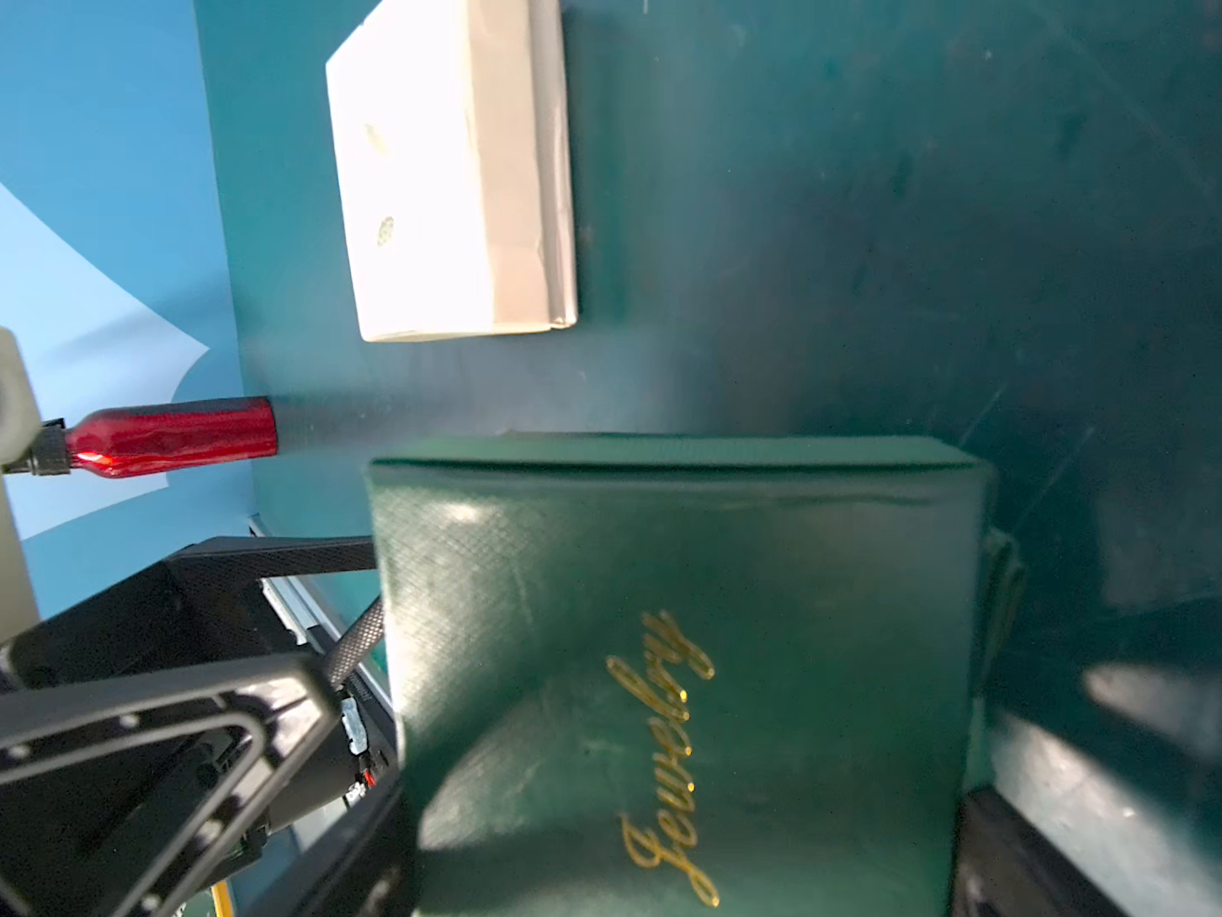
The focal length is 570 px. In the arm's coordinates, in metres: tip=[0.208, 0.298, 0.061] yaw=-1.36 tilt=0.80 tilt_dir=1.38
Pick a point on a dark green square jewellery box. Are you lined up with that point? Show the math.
Dark green square jewellery box: at (694, 629)
Spot straight below the gripper: (692, 814)
Gap right in the picture ≈ 0.009 m
Gap up in the picture ≈ 0.037 m
Picture right, in the arm's axes = (cos(yaw), sin(yaw)) = (cos(-1.36), sin(-1.36)) = (0.209, -0.978)
Picture up, in the arm's axes = (-sin(yaw), cos(yaw)) = (0.978, 0.209)
Move = gap right · picture right + gap up · picture up = 0.009 · (0.209, -0.978) + 0.037 · (0.978, 0.209) = (0.038, -0.001) m
Target = tip + move = (0.208, 0.298) + (0.038, -0.001) = (0.246, 0.297) m
Distance to move = √(0.038² + (-0.001)²) = 0.038 m
Lined up (within 0.02 m)? 0.038 ≥ 0.02, so no
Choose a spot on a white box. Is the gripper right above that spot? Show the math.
White box: at (448, 99)
Spot straight below the gripper: (692, 814)
Gap right in the picture ≈ -0.098 m
Gap up in the picture ≈ 0.133 m
Picture right, in the arm's axes = (cos(yaw), sin(yaw)) = (cos(-1.36), sin(-1.36)) = (0.209, -0.978)
Picture up, in the arm's axes = (-sin(yaw), cos(yaw)) = (0.978, 0.209)
Move = gap right · picture right + gap up · picture up = -0.098 · (0.209, -0.978) + 0.133 · (0.978, 0.209) = (0.110, 0.124) m
Target = tip + move = (0.208, 0.298) + (0.110, 0.124) = (0.318, 0.422) m
Distance to move = √(0.110² + 0.124²) = 0.166 m
Lined up (within 0.02 m)? 0.166 ≥ 0.02, so no
